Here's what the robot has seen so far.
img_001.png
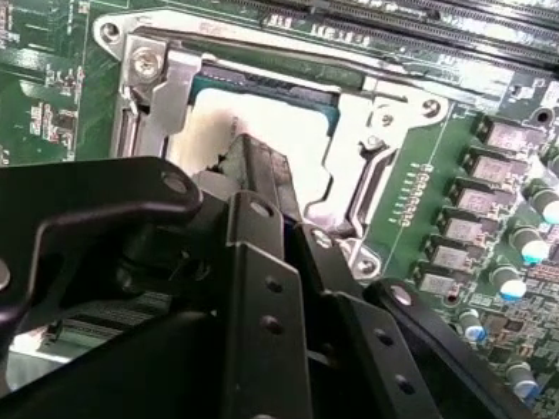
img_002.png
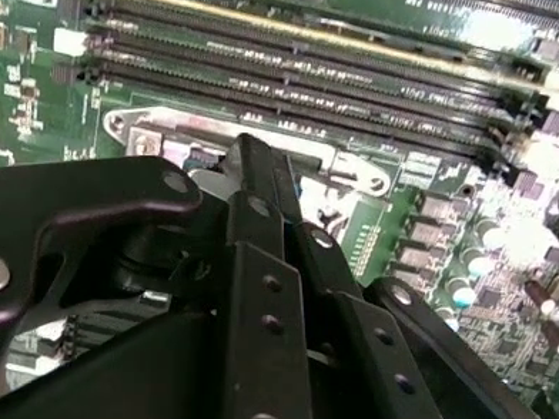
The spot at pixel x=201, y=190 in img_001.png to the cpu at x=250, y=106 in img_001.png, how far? 0.04m
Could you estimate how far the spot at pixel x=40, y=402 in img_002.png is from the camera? 0.06m
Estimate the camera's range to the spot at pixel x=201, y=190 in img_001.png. 0.13m
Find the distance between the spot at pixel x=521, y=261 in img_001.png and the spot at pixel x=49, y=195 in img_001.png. 0.16m
